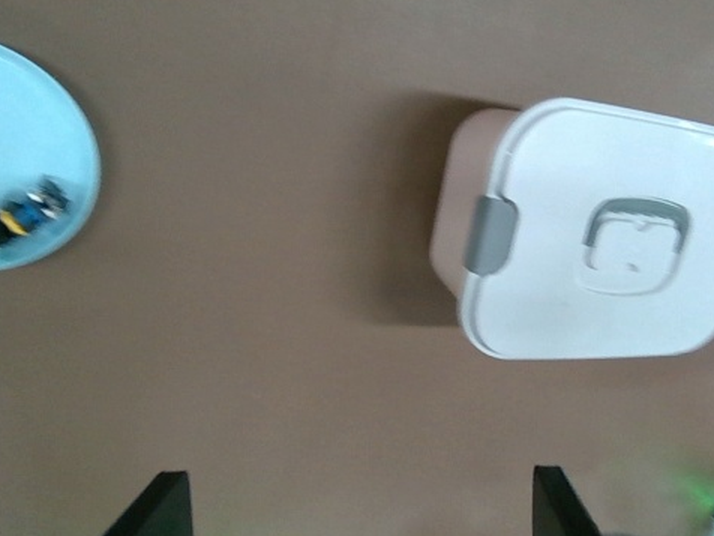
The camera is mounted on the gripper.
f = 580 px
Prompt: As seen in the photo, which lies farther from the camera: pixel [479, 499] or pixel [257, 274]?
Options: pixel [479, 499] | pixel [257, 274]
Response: pixel [479, 499]

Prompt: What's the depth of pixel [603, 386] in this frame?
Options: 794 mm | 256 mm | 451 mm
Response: 794 mm

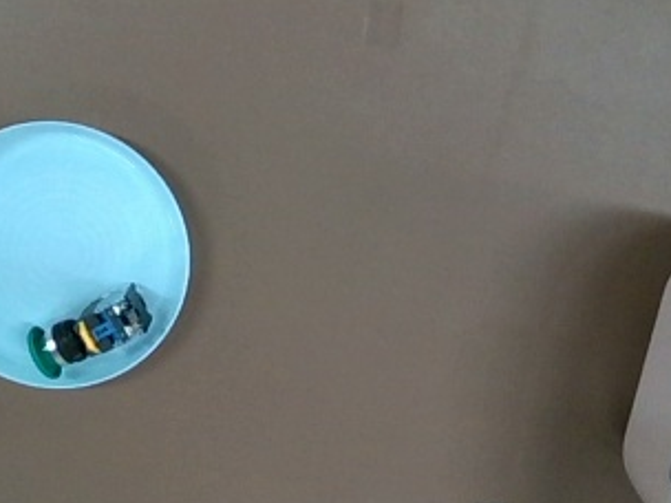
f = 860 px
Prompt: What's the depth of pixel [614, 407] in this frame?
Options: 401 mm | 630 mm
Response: 630 mm

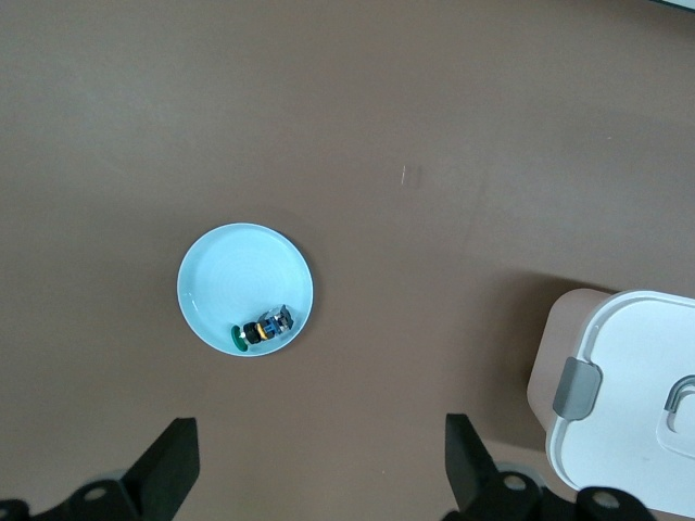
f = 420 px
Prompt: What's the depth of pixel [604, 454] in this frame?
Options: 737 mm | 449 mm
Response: 449 mm

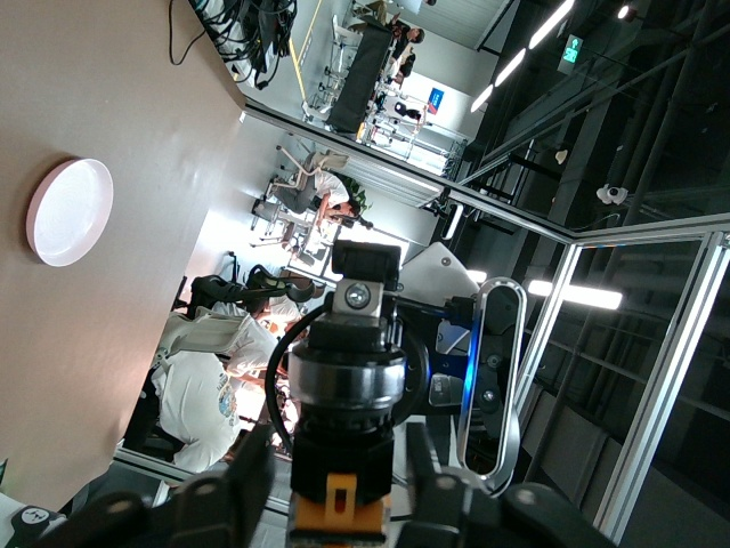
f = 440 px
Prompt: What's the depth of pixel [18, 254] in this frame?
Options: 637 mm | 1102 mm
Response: 637 mm

